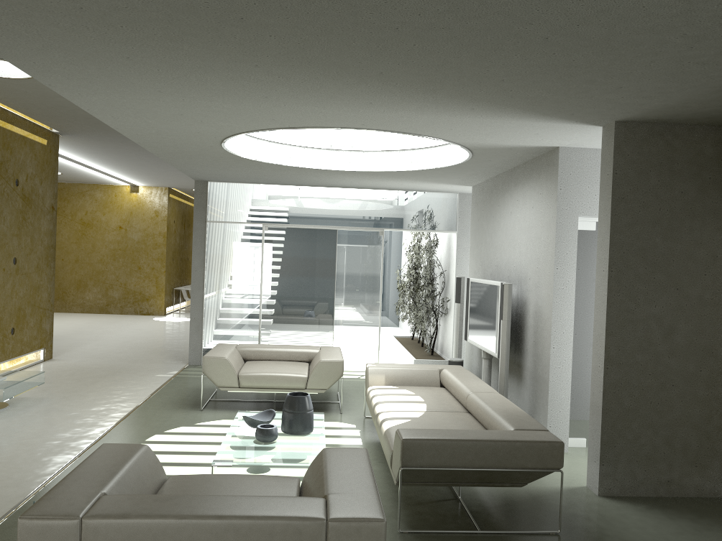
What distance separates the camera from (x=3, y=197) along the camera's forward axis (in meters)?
7.80

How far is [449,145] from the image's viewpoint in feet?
22.6

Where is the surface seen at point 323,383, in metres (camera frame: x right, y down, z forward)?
(-0.40, 1.19, 6.72)

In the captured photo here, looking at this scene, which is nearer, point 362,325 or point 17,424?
point 17,424

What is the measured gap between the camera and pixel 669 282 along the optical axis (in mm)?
4604

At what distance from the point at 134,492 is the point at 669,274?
150 inches

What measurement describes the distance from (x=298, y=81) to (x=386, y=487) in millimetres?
2872

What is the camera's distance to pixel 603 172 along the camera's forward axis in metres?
4.70

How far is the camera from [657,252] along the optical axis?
4.60 meters

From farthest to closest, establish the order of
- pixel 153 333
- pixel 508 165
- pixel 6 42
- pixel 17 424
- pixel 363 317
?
pixel 153 333, pixel 363 317, pixel 508 165, pixel 17 424, pixel 6 42

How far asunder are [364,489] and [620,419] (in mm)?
2486

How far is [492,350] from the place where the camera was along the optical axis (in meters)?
6.65

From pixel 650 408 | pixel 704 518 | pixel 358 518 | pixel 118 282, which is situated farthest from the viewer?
pixel 118 282

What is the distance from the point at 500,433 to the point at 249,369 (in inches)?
137

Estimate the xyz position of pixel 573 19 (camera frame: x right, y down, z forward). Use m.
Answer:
(0.91, -1.07, 2.72)

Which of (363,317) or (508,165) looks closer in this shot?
(508,165)

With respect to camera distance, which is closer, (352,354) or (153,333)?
(352,354)

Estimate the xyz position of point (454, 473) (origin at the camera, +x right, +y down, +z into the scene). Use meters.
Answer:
(0.57, 1.25, 3.93)

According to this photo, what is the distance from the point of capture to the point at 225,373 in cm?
664

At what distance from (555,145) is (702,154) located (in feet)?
4.10

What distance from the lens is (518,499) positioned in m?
4.47

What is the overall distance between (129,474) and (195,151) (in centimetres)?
424

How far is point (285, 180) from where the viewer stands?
8.90 meters
